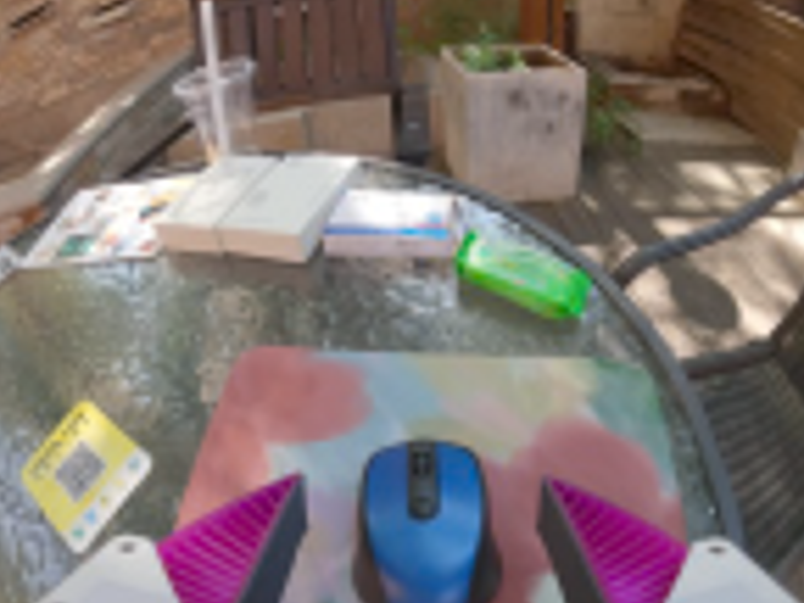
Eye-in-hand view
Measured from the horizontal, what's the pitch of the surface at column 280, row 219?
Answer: 4°
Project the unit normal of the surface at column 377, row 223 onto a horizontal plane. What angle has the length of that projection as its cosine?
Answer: 85°
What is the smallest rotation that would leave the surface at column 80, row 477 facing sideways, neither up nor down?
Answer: 90°
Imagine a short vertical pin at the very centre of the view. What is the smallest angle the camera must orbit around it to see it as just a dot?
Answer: 47°
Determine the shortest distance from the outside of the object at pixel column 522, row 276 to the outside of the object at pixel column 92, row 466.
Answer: 22.8 centimeters
